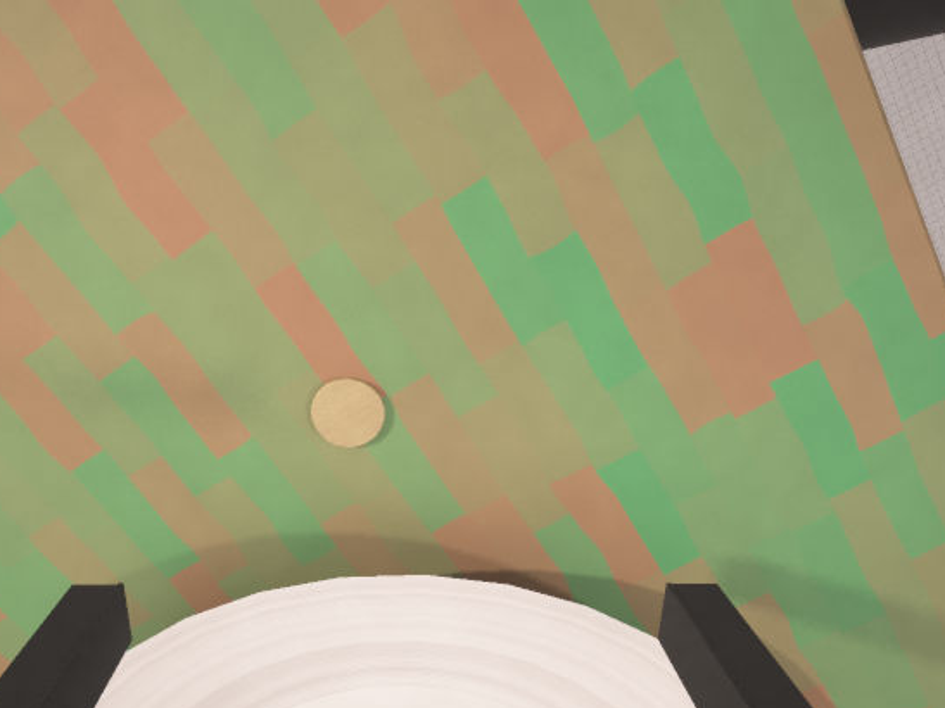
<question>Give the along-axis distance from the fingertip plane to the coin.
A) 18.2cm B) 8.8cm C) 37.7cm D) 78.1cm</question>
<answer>B</answer>
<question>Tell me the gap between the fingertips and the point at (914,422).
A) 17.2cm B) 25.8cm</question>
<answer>A</answer>
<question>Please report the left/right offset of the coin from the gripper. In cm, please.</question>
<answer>Left 1.4cm</answer>
